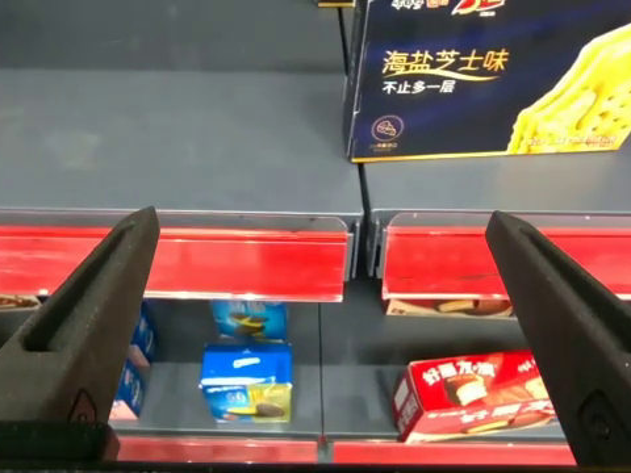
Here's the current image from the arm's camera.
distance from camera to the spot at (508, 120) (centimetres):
22.5
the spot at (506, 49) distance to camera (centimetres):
19.6
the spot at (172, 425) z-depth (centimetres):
53.3
